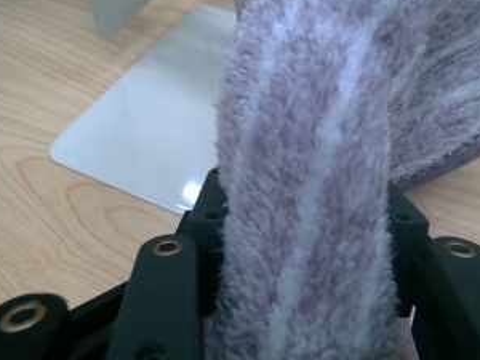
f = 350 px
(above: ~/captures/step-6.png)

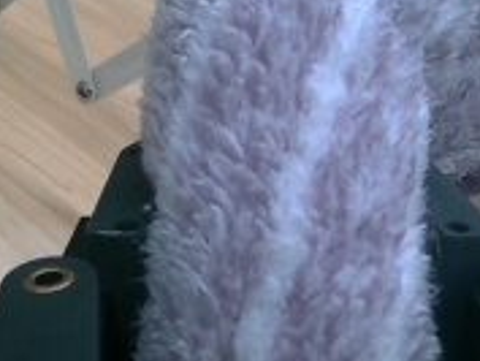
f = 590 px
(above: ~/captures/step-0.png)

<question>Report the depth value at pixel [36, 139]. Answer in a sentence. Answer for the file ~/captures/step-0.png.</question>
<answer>I'd estimate 30.0 centimetres.</answer>
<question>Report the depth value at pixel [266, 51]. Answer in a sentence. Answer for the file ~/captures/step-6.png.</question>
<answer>The camera is 7.2 centimetres from pixel [266, 51].</answer>
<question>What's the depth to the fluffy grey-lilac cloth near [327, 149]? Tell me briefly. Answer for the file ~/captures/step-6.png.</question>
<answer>6.6 centimetres, roughly.</answer>
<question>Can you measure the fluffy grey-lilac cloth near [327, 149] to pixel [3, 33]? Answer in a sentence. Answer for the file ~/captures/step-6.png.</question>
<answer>I get 23.5 centimetres.</answer>
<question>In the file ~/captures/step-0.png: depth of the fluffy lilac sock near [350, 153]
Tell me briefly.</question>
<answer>7.2 centimetres or so.</answer>
